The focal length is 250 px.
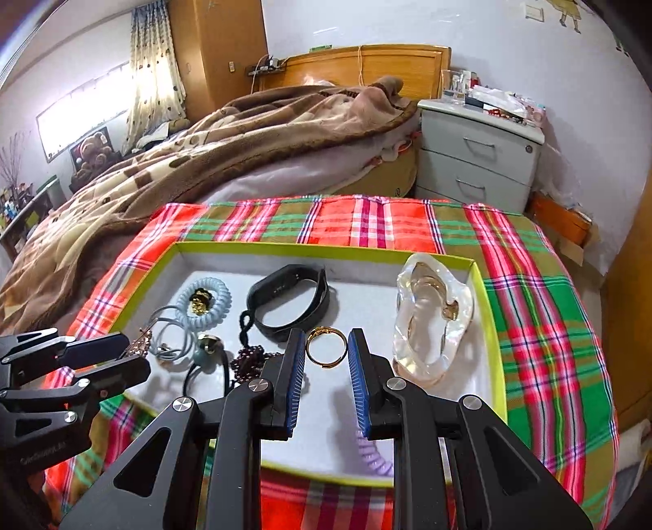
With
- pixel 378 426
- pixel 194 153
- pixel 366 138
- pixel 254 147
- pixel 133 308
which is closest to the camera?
pixel 378 426

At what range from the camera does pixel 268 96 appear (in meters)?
1.05

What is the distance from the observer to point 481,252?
0.705 ft

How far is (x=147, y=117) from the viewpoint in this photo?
5.043 feet

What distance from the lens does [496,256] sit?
206 mm

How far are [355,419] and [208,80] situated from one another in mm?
2052

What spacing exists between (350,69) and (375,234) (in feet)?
4.33

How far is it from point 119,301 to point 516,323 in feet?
1.29

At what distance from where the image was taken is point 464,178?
2.144ft

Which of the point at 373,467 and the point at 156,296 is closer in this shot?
the point at 373,467

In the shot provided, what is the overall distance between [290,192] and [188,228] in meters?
0.28

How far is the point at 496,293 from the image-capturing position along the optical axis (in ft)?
0.60

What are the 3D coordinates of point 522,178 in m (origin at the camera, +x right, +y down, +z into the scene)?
(0.567, -0.272, 0.513)

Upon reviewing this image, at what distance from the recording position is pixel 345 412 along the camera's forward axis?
0.13 meters

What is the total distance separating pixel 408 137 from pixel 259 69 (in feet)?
4.55

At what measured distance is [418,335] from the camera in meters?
0.16

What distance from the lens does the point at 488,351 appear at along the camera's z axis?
0.12 m

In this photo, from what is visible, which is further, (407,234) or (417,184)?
(417,184)

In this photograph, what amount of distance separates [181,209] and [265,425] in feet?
1.16

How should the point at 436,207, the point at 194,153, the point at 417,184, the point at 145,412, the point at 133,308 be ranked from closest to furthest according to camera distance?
the point at 145,412 < the point at 133,308 < the point at 436,207 < the point at 194,153 < the point at 417,184

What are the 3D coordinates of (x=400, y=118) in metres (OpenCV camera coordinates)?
(0.221, -0.449, 0.602)

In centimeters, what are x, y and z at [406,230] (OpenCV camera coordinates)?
(8.4, -4.4, 24.3)

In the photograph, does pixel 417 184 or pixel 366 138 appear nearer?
pixel 366 138
